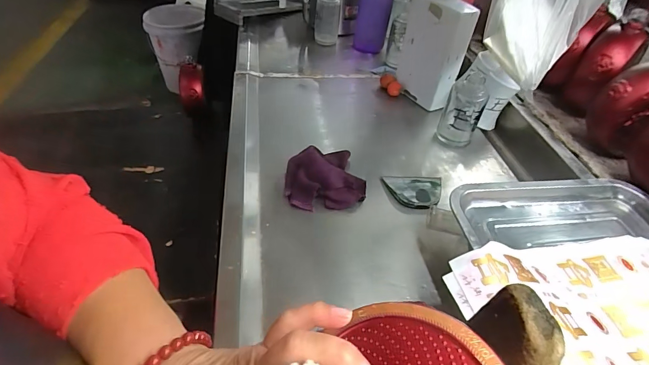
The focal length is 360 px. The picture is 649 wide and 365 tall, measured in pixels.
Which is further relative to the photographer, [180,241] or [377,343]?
[180,241]

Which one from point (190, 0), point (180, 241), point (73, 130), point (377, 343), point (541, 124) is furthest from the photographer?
point (190, 0)

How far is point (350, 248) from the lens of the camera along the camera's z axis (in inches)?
17.14

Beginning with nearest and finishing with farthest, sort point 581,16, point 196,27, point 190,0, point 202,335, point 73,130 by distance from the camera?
point 202,335, point 581,16, point 73,130, point 196,27, point 190,0

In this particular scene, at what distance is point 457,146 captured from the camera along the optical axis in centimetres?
59.2

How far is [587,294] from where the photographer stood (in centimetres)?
33.9

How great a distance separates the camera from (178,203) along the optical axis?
74.7cm

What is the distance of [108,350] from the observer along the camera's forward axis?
221mm

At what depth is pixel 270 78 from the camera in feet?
2.29

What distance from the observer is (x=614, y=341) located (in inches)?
11.92

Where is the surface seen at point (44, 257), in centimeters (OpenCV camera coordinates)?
(-20.5, 5.5, 26.2)

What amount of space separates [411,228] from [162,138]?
2.460 feet

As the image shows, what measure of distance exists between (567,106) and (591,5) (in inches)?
8.92

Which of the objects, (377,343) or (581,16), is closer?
(377,343)

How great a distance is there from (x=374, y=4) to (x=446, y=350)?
76.7cm

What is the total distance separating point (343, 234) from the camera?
44.3 cm

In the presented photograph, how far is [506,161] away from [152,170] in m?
0.73

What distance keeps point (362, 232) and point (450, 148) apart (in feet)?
0.83

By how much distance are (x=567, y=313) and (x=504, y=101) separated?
0.38 m

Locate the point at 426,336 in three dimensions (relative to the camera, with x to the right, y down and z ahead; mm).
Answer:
(60, 91, 211)

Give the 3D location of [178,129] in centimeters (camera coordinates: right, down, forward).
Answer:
(-39.2, -14.2, 95.6)

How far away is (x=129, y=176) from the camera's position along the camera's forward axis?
2.667 feet

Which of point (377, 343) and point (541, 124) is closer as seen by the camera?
point (377, 343)
